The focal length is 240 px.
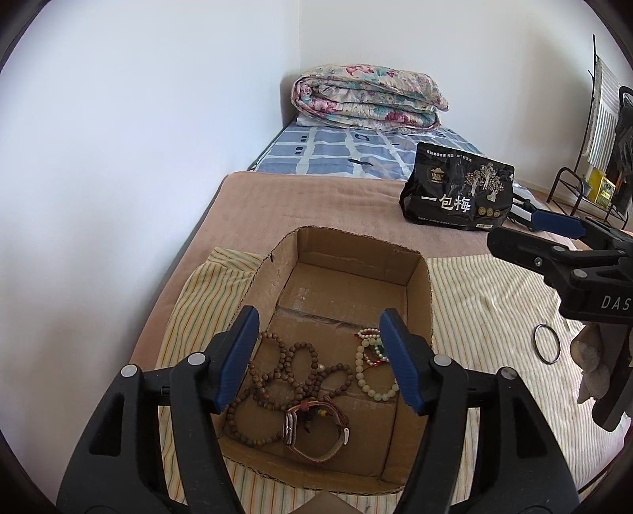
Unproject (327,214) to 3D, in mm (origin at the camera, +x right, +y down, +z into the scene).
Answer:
(18, -63, 439)

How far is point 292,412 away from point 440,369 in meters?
0.147

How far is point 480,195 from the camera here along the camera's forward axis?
1.278 ft

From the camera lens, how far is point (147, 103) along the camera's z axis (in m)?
0.222

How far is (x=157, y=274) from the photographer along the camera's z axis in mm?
306

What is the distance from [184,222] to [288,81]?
0.990 m

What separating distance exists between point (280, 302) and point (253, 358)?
2.99 inches

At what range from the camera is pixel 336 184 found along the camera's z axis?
52.1cm

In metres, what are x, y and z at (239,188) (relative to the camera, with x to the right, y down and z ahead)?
(-0.166, -0.132, 0.489)

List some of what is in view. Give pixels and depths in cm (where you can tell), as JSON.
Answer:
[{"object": "brown-strapped watch", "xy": [317, 435], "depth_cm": 17.2}, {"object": "pale green bead bracelet", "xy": [374, 386]}, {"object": "dark bangle", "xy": [547, 343]}, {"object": "open cardboard box", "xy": [358, 237], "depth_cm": 28.9}, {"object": "metal rack", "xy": [582, 190]}, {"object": "folded floral quilt", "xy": [368, 99], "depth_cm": 92.7}]

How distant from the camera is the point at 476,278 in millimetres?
322

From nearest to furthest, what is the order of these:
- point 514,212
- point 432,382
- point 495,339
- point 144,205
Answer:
point 432,382 → point 495,339 → point 144,205 → point 514,212

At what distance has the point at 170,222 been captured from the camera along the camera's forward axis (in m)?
0.334

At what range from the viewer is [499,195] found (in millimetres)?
380

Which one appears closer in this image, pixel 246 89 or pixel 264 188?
pixel 264 188

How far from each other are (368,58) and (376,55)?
5.3 centimetres

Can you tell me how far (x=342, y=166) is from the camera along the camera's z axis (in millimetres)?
640
